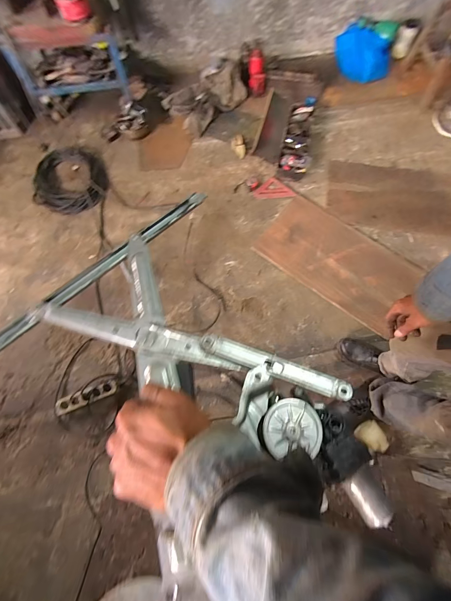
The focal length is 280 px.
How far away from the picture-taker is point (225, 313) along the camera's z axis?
129.9 centimetres

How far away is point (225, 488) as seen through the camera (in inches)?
8.19

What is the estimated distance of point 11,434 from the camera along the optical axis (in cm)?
115.6

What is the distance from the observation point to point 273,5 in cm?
171.9

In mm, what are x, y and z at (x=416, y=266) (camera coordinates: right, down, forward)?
(897, -158, 1338)

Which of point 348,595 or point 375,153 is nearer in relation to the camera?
point 348,595

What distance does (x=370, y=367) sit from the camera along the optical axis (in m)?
1.134

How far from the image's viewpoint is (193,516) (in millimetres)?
207

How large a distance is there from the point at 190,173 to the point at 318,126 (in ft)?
2.715

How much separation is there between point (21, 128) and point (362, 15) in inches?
89.27

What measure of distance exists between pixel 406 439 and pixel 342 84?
2094mm

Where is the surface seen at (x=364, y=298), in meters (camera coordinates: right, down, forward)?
(0.627, -0.010, 1.279)

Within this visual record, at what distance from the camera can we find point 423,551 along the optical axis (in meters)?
0.965

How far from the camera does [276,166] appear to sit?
153.1cm

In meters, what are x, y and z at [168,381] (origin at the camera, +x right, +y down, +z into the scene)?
(-0.063, 0.090, 0.316)

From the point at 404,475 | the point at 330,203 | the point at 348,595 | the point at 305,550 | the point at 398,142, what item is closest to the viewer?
the point at 348,595

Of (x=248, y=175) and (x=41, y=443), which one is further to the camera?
(x=248, y=175)

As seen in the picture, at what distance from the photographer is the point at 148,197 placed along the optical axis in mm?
1587

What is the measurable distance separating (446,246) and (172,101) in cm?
176.7

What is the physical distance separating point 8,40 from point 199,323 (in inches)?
66.77

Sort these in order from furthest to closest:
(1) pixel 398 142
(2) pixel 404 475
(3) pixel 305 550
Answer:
1. (1) pixel 398 142
2. (2) pixel 404 475
3. (3) pixel 305 550

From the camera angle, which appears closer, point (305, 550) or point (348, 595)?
point (348, 595)

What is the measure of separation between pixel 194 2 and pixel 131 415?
2.314 meters
